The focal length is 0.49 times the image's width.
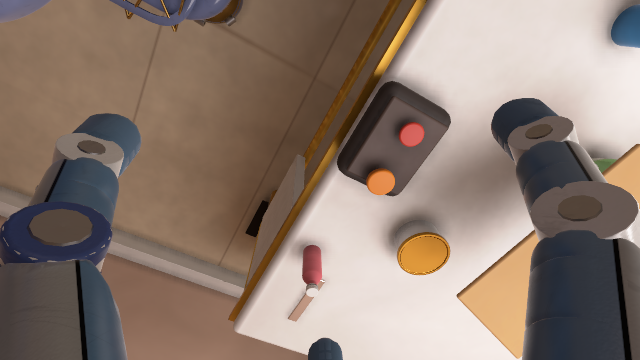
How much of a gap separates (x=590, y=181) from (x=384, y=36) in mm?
1310

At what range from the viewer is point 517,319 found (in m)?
0.56

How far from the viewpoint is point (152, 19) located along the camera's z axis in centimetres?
95.6

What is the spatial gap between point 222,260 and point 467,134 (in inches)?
57.57

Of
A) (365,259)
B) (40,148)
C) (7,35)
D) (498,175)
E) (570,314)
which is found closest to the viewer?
(570,314)

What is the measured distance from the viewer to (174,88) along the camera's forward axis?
1.31 metres

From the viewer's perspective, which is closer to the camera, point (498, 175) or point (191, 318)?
point (498, 175)

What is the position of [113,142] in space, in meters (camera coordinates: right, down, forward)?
(-0.063, -0.011, 0.098)

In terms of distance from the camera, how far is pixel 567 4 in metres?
0.54

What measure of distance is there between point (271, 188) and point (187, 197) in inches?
16.17

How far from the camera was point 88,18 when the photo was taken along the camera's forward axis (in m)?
1.19

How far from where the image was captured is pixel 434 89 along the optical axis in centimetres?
60.5

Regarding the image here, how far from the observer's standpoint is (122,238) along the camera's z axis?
159.1 cm

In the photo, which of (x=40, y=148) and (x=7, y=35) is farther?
(x=40, y=148)

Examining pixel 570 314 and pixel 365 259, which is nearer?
pixel 570 314

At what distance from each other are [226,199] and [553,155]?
1.57 m

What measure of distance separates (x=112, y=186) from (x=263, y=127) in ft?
4.41

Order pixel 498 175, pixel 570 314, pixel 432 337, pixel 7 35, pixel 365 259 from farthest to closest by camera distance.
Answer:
1. pixel 7 35
2. pixel 432 337
3. pixel 365 259
4. pixel 498 175
5. pixel 570 314

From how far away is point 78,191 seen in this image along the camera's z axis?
7.5 centimetres

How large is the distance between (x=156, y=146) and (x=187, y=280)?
2.358 ft

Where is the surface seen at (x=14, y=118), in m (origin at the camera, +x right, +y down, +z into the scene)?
(-1.293, -0.260, 1.356)

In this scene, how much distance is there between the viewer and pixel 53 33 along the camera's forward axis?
121.1 centimetres

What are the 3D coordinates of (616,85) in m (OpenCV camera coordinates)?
(0.564, -0.180, 0.609)
